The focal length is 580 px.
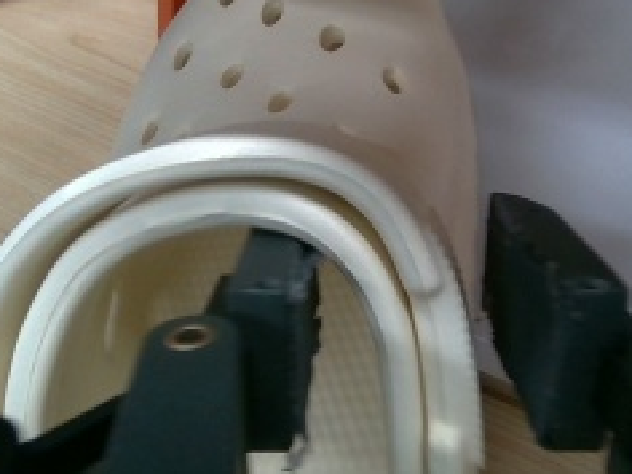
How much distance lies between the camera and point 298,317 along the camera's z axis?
0.245ft

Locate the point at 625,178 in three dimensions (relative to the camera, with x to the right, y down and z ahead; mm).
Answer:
(100, -19, 180)

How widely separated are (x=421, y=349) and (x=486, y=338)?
0.108 meters

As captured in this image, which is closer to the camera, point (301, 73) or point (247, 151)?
point (247, 151)

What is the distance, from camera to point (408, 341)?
0.071 metres

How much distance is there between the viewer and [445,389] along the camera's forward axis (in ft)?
0.228

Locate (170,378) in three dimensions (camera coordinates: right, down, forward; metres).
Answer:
(-0.016, 0.015, 0.065)

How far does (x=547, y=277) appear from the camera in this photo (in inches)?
2.96

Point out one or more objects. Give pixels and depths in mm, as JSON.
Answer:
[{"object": "cream clog", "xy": [322, 65], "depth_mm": 108}]

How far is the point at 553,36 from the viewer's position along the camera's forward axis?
216 mm

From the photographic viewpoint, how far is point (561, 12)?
0.727 feet

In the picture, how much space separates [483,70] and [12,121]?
0.695ft

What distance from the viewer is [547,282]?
0.246ft

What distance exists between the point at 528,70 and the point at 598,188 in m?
0.057

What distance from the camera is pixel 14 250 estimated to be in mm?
82

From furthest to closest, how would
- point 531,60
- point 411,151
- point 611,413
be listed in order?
point 531,60
point 411,151
point 611,413

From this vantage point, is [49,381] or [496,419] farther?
[496,419]

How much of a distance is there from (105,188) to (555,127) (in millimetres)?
164
